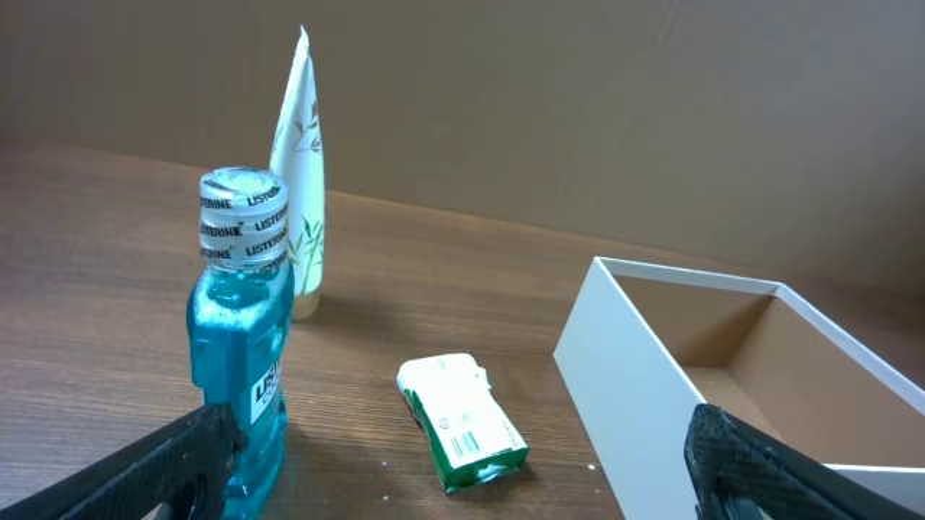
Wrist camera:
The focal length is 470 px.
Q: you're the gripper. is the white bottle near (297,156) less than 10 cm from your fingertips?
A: no
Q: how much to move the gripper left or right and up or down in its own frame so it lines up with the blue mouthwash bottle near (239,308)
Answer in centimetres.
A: The alignment correction needed for the blue mouthwash bottle near (239,308) in gripper coordinates is 8.3 cm to the left and 2.1 cm down.
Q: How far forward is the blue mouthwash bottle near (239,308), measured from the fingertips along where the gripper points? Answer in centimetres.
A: Close to 7.8 cm.
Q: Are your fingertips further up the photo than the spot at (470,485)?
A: Yes.
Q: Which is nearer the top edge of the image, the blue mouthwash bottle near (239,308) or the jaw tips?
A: The blue mouthwash bottle near (239,308) is closer to the top edge than the jaw tips.
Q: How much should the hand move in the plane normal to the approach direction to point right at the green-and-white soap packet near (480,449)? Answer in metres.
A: You'd move 0.010 m to the right and 0.147 m down.
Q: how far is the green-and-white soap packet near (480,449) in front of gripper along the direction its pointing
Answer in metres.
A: Approx. 0.126 m.
